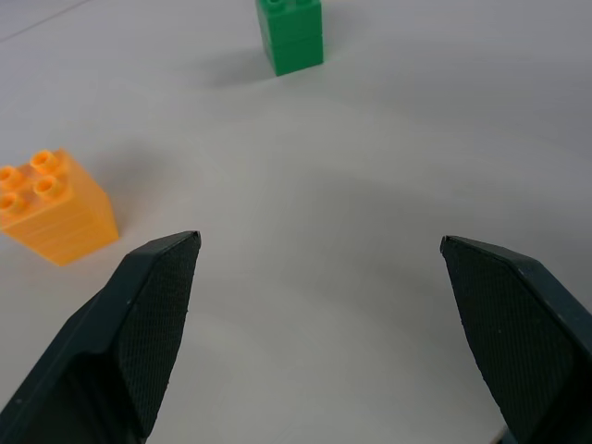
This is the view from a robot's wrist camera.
The extra depth of the surface at [23, 211] over the surface at [554, 334] is 0.089m.
In this photo, of the surface at [1, 213] and the surface at [150, 278], the more distant one is the surface at [1, 213].
In camera coordinates, the surface at [74, 172] has a depth of 0.164m.
